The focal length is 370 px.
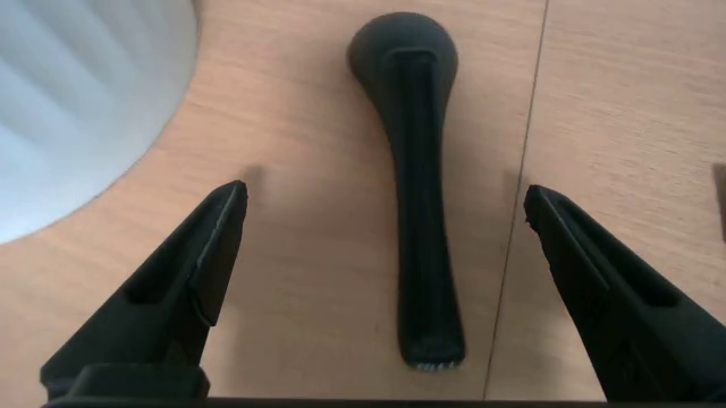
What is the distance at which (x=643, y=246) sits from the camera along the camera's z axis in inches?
5.33

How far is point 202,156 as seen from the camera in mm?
144

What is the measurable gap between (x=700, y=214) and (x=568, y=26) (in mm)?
101

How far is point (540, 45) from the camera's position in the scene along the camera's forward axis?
0.172 m

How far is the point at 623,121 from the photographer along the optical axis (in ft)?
0.514

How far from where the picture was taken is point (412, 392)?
0.116 m

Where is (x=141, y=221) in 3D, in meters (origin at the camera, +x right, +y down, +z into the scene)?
(-0.079, 0.007, 0.133)

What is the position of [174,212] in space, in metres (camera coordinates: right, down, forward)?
(-0.068, 0.004, 0.135)

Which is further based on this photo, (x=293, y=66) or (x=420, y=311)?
(x=293, y=66)

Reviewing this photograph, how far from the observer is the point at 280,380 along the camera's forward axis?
115 mm

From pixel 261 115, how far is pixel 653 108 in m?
0.168

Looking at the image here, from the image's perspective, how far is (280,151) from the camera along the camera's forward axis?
0.146m

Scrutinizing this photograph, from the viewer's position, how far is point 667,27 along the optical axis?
179 mm

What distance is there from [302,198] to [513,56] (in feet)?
0.385

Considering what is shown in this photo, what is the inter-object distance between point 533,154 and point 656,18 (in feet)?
0.356

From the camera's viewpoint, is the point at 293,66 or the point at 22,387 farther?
the point at 293,66

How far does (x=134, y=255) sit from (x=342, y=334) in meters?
0.078

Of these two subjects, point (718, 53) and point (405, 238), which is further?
point (718, 53)

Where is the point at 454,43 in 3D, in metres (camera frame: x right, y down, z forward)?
(0.043, -0.074, 0.171)

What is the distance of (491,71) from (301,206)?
0.105m

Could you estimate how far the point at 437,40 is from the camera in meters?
0.148
